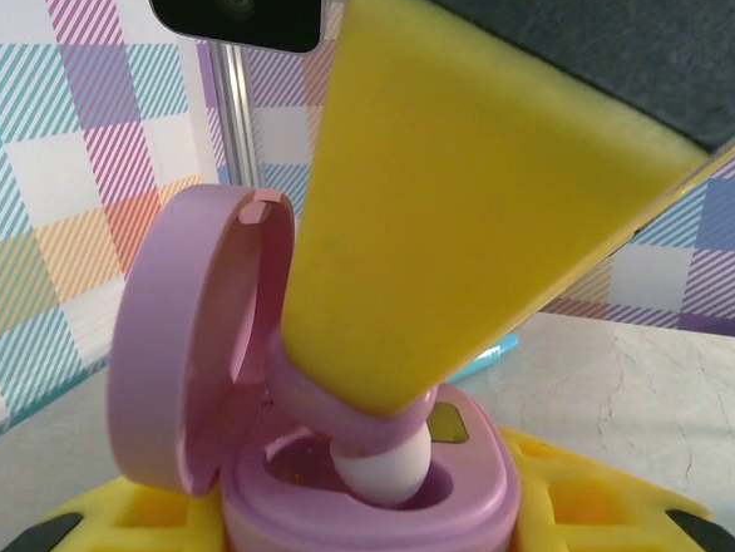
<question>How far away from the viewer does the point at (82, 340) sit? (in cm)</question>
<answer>57.3 cm</answer>
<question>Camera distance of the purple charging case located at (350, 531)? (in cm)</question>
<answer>4.9 cm</answer>
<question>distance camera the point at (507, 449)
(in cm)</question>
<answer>6.9 cm</answer>
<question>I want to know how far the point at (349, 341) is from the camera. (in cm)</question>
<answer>5.0 cm</answer>
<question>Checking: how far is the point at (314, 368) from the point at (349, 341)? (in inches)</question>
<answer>0.2 in</answer>
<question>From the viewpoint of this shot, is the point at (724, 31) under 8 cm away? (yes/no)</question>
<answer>Yes</answer>
